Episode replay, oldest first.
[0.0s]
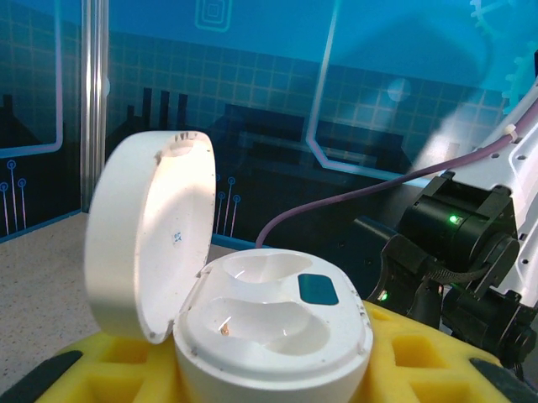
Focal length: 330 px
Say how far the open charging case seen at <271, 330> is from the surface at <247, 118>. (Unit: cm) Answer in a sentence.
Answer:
The vector from the open charging case seen at <271, 330> to the surface at <247, 118> has a length of 67.2 centimeters.
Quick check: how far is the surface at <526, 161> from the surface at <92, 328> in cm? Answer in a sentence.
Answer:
The real-world distance between the surface at <526, 161> and the surface at <92, 328> is approximately 50.1 centimeters.
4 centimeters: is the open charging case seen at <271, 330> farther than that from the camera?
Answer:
Yes
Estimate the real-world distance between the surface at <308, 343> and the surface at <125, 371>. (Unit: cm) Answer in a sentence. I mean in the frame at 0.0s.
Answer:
In the real scene, the surface at <308, 343> and the surface at <125, 371> are separated by 3.6 centimeters, point to point.
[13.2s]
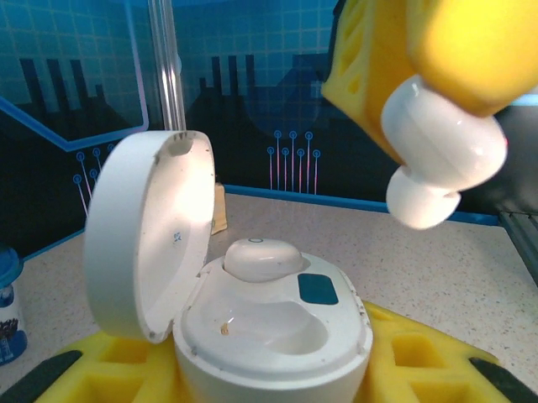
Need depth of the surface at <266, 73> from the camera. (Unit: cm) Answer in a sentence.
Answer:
The distance between the lens and the surface at <266, 73> is 70.8 centimeters.
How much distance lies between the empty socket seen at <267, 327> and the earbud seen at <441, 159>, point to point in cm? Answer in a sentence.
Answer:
The real-world distance between the empty socket seen at <267, 327> and the earbud seen at <441, 159> is approximately 4.3 centimeters.
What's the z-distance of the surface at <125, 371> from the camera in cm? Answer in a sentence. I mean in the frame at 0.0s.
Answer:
The camera is separated from the surface at <125, 371> by 6.3 centimeters.
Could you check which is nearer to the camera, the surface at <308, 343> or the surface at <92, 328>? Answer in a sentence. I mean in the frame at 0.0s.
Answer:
For the surface at <308, 343> versus the surface at <92, 328>, closer to the camera is the surface at <308, 343>.
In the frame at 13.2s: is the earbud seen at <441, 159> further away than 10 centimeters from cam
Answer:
No
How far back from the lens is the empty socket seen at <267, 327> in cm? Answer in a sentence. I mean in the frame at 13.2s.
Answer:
The empty socket seen at <267, 327> is at a depth of 6.2 centimeters.
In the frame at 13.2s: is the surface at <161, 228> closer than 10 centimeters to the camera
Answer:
Yes
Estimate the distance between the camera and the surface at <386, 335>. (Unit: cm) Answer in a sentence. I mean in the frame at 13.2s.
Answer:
The z-distance from the camera to the surface at <386, 335> is 6.6 centimeters.
